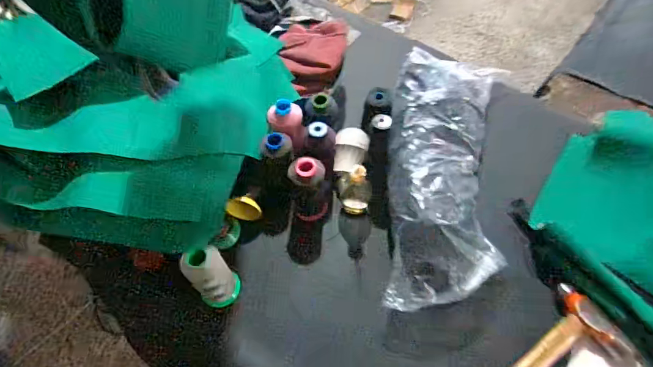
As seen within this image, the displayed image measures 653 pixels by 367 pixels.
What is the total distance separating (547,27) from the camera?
2.27 meters

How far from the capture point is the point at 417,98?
698 millimetres

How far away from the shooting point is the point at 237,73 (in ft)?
2.17

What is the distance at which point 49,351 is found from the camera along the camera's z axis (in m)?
0.47

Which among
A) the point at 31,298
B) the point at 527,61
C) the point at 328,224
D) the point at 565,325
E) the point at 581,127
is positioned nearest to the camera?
the point at 31,298

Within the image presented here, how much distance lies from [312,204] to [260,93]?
209 millimetres

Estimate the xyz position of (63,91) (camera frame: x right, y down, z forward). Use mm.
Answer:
(-379, -133, 570)

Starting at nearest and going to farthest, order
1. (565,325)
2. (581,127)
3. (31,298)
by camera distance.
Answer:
(31,298) → (565,325) → (581,127)

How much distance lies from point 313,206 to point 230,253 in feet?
0.52

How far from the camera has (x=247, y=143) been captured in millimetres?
665

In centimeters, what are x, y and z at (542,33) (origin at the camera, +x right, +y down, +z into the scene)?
(110.5, -76.5, 211.9)

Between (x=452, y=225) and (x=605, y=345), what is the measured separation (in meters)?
0.26

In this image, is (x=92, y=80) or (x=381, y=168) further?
(x=381, y=168)

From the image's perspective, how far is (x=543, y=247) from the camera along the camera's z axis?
645 mm

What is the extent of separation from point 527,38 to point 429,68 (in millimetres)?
1668

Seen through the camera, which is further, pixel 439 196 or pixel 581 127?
pixel 581 127

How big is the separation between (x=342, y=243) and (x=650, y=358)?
44.4 cm

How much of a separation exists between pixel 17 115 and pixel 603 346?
2.887 feet

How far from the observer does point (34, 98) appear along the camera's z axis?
0.56 meters

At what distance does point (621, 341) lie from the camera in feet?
1.81

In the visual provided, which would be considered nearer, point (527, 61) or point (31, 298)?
point (31, 298)

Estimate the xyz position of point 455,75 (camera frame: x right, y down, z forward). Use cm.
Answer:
(23.5, -19.7, 74.8)

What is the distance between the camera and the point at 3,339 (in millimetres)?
441
